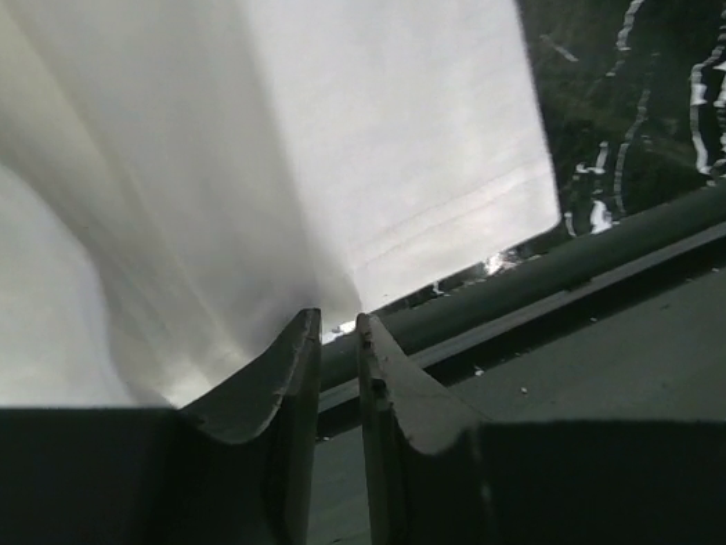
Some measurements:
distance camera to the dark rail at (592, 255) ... 7.6 inches
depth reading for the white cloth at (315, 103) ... 5.1 inches
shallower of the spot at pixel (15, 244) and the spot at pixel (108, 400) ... The spot at pixel (15, 244)
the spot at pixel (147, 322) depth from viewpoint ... 5.8 inches
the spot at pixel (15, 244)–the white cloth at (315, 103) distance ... 3.1 inches
